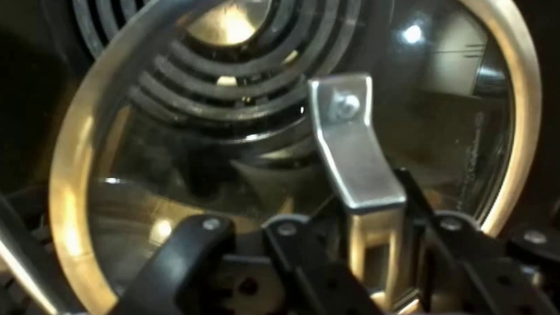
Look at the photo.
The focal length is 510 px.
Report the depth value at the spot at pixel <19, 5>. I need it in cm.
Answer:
The spot at pixel <19, 5> sits about 26.4 centimeters away.
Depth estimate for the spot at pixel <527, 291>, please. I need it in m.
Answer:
It's 0.096 meters away.
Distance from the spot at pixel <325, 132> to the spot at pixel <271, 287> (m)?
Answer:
Close to 0.059 meters.
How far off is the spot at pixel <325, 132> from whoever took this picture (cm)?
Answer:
Maybe 15.6 centimeters.
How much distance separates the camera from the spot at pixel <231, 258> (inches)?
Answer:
It's about 4.4 inches away.
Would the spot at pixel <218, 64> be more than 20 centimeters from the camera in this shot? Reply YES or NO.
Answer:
YES
